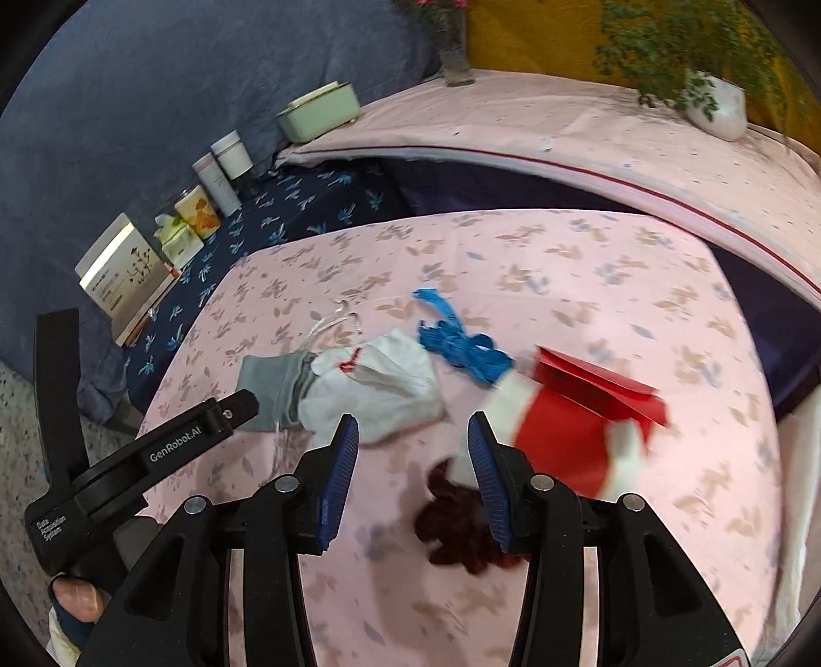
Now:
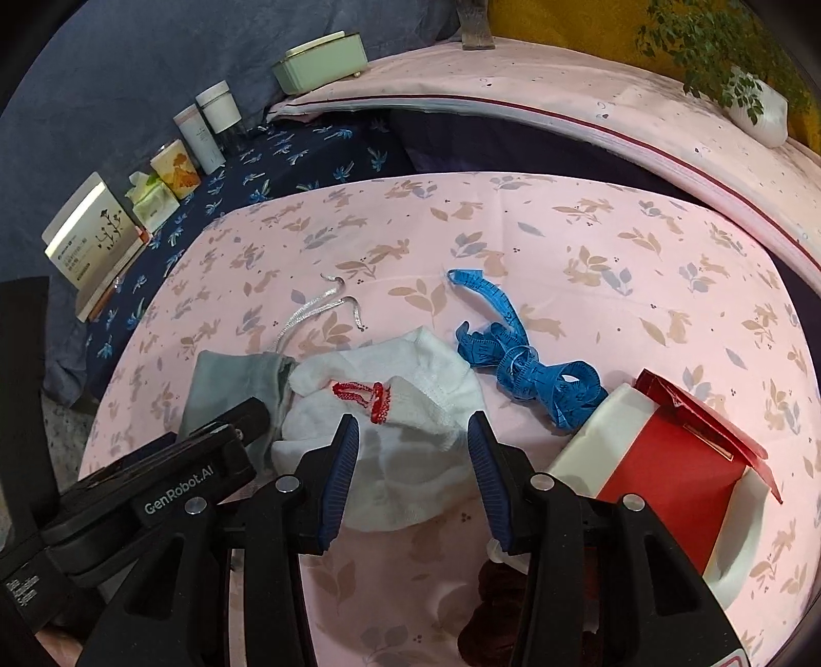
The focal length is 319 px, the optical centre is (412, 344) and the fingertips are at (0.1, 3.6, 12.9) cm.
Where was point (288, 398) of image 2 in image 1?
[311, 377]
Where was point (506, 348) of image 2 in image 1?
[446, 335]
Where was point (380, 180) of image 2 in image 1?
[373, 225]
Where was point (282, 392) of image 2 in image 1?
[307, 373]
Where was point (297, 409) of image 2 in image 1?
[317, 382]
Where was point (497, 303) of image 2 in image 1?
[444, 309]
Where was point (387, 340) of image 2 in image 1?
[374, 338]
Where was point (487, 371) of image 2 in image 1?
[436, 352]
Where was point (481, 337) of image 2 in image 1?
[432, 330]
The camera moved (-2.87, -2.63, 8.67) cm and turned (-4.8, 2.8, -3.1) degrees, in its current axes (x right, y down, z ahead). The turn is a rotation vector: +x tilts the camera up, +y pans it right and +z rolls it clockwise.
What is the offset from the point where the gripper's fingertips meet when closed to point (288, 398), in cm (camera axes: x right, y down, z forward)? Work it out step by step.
Same point in image 1: (311, 377)
Lens distortion: small
Without the rotation = (311, 377) rotated by (4.8, -2.8, 3.1) degrees = (293, 345)
Shift in y = 345 − 398 = -53 px
Pixels from centre = 345 − 344 = 1 px
Depth = (focal length × move down − pixels from centre × move ahead) / shift = (319 × (-2.63) − 1 × 8.67) / (-53) = (-838.97 − 8.67) / (-53) = -847.64 / (-53) = 16.0 cm
Right of the camera ≈ -6.7 cm
Down from the camera ≈ 2.9 cm
Offset = (right, down, depth) − fingertips = (-6.7, 2.9, 16.0) − (0.1, 3.6, 12.9) = (-6.8, -0.7, 3.1) cm
Would the fingertips close on that exact spot? no
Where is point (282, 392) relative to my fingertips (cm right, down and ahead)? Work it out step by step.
Same point in image 1: (307, 373)
Lens distortion: small
Without the rotation = (307, 373) rotated by (4.8, -2.8, 3.1) degrees = (289, 340)
Shift in y = 340 − 392 = -52 px
Pixels from centre = 340 − 344 = -4 px
Depth = (focal length × move down − pixels from centre × move ahead) / shift = (319 × (-2.63) − (-4) × 8.67) / (-52) = (-838.97 − (-34.68)) / (-52) = -804.29 / (-52) = 15.5 cm
Right of the camera ≈ -6.8 cm
Down from the camera ≈ 2.5 cm
Offset = (right, down, depth) − fingertips = (-6.8, 2.5, 15.5) − (0.1, 3.6, 12.9) = (-6.9, -1.1, 2.6) cm
Would the fingertips close on that exact spot? no
